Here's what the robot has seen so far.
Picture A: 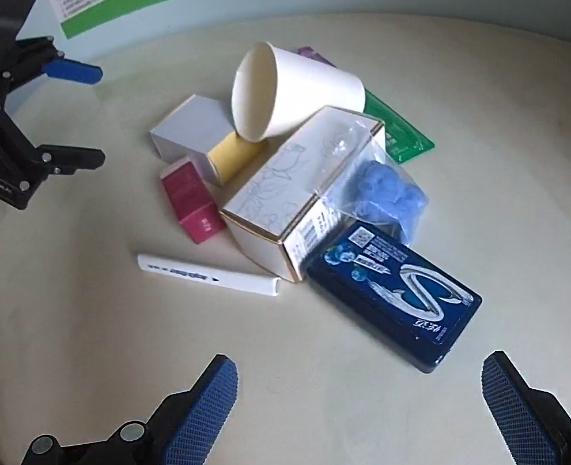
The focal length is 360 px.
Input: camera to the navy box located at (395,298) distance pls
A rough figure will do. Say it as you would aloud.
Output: Seventeen centimetres
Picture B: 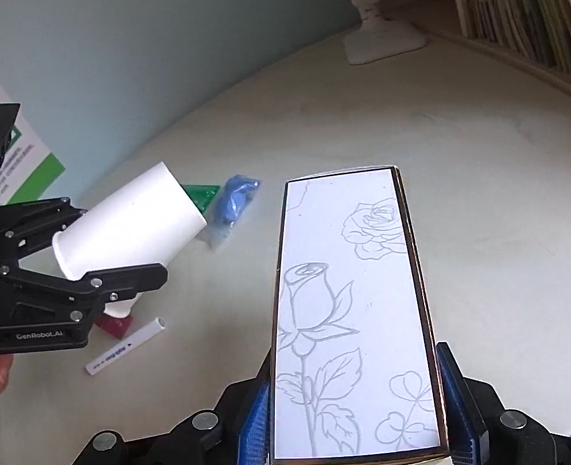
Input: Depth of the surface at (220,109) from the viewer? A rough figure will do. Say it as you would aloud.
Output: Fifty-seven centimetres
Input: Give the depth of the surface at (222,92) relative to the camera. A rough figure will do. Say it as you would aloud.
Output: Sixty-three centimetres
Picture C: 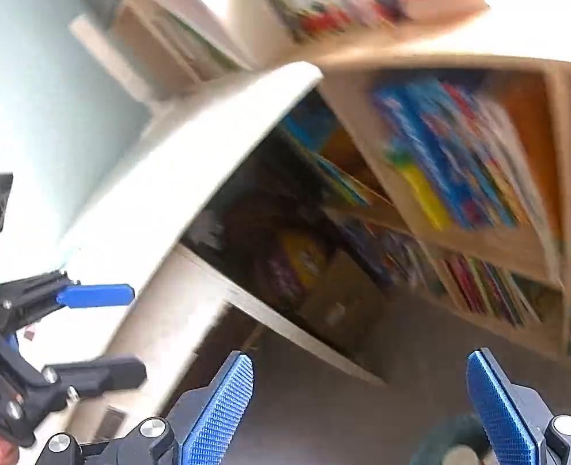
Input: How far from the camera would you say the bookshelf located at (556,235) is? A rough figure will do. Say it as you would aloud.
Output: Thirty-two centimetres
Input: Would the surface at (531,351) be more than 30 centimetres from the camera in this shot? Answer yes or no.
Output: Yes
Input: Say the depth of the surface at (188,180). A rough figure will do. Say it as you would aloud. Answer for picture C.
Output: Thirty-five centimetres
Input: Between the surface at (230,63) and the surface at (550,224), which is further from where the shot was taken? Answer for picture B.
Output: The surface at (230,63)
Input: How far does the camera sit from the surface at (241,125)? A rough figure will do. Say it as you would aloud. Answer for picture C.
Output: Thirty-five centimetres
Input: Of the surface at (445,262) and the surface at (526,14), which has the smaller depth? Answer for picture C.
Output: The surface at (526,14)
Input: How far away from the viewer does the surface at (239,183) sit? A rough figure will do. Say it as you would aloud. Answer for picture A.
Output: Twenty-eight centimetres
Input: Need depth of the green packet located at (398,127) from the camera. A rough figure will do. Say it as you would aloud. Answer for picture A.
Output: Twenty-eight centimetres
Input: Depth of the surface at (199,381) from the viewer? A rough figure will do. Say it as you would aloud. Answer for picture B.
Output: Twenty-four centimetres
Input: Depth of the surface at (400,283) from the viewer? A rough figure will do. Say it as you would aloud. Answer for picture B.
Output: Ten centimetres
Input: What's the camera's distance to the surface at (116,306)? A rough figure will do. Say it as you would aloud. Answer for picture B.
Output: Twenty centimetres
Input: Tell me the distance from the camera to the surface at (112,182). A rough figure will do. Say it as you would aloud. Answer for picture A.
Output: Thirty-four centimetres
